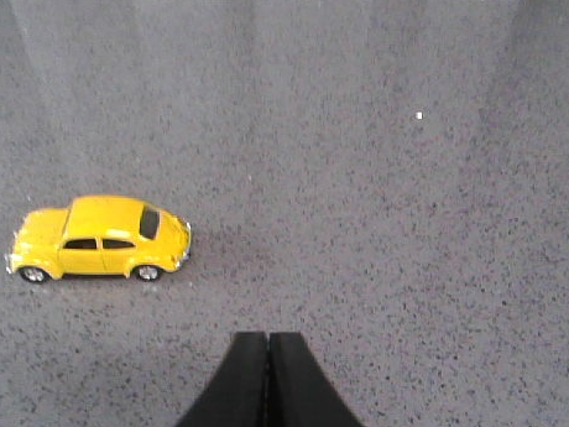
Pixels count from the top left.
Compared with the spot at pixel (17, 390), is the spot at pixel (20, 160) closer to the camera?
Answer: No.
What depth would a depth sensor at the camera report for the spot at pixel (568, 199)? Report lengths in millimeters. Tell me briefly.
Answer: About 429mm from the camera.
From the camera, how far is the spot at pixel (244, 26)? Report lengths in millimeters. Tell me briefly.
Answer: Maybe 602mm.
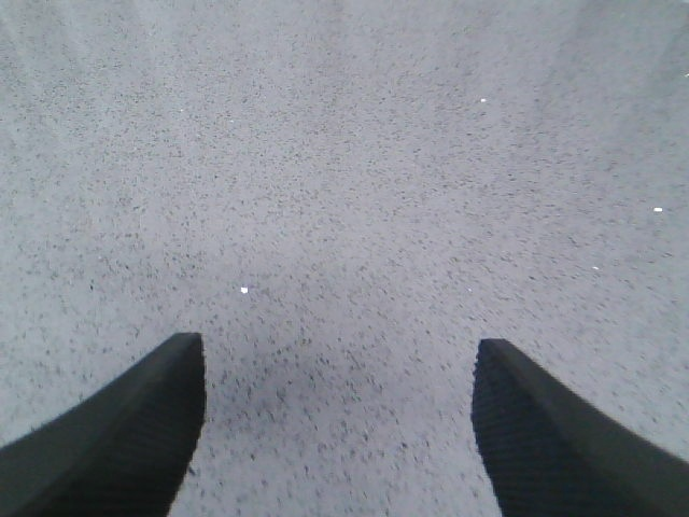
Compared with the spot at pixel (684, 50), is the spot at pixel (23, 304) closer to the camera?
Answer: Yes.
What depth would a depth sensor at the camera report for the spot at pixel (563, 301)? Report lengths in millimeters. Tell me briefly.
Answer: About 369mm from the camera.
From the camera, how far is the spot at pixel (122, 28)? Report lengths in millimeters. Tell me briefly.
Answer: Maybe 518mm.
